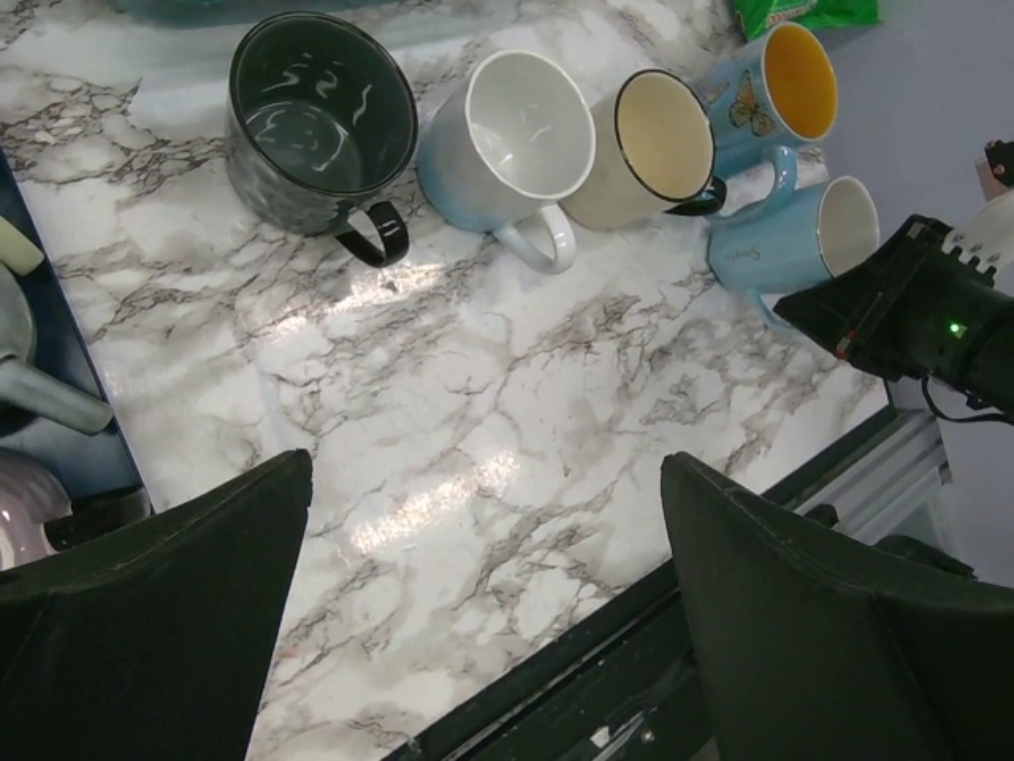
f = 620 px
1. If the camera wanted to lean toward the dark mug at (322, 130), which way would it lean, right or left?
Left.
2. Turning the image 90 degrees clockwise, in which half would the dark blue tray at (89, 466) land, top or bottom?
Top.
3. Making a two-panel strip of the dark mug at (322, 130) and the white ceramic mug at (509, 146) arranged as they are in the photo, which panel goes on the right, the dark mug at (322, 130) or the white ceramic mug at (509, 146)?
The white ceramic mug.
